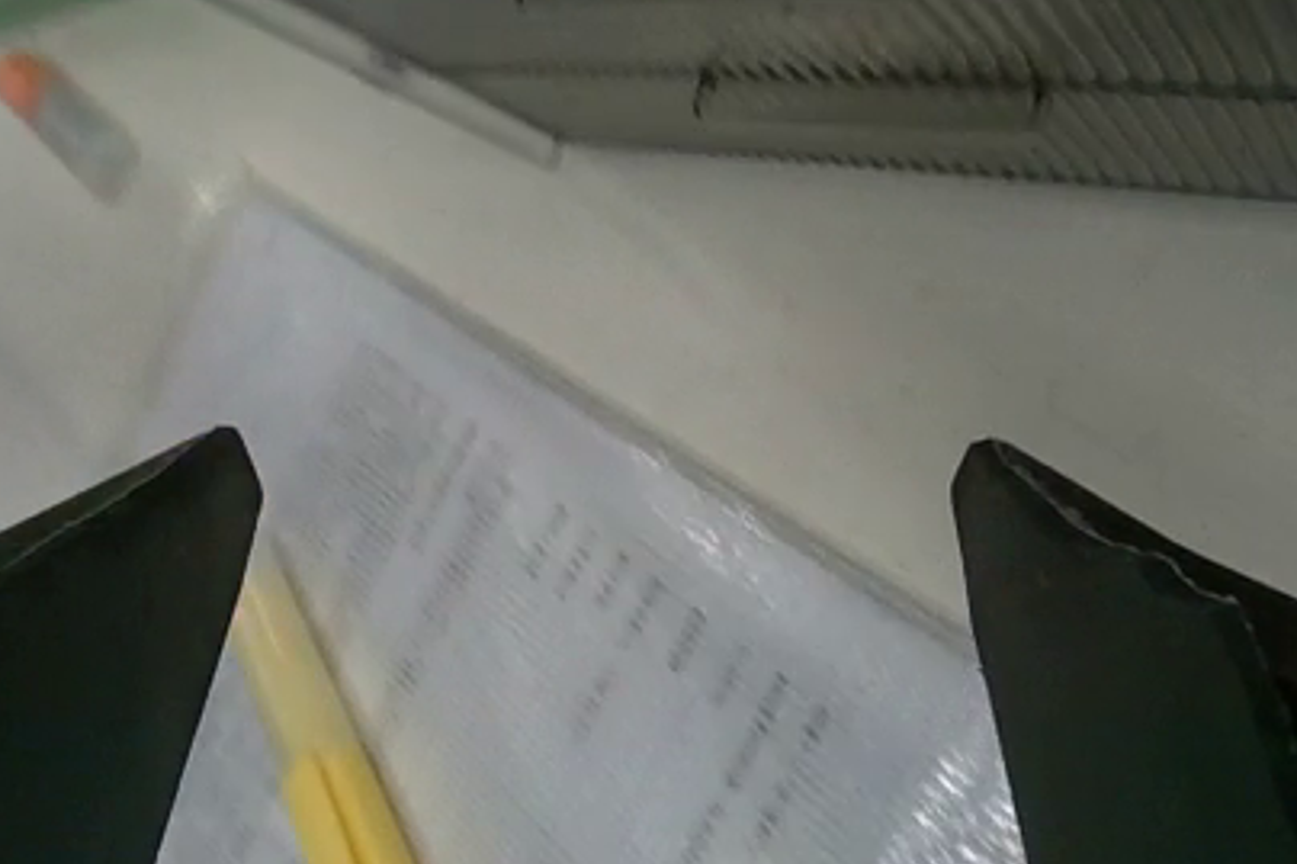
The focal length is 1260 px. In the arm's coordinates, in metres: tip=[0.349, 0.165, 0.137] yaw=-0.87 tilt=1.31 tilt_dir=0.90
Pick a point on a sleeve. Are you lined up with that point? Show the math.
Sleeve: at (595, 727)
Going straight down, the gripper lands at: (1002, 595)
Offset right in the picture ≈ -0.098 m
Offset up in the picture ≈ -0.022 m
Picture right, in the arm's axes = (cos(yaw), sin(yaw)) = (cos(-0.87), sin(-0.87)) = (0.645, -0.764)
Picture up, in the arm's axes = (-sin(yaw), cos(yaw)) = (0.764, 0.645)
Move = offset right * picture right + offset up * picture up = -0.098 * (0.645, -0.764) + (-0.022) * (0.764, 0.645) = (-0.080, 0.061) m
New position = tip + move = (0.349, 0.165) + (-0.080, 0.061) = (0.269, 0.226) m
Length of the move = sqrt((-0.080)^2 + 0.061^2) = 0.101 m
Lined up (within 0.02 m)? 0.101 >= 0.02, so no
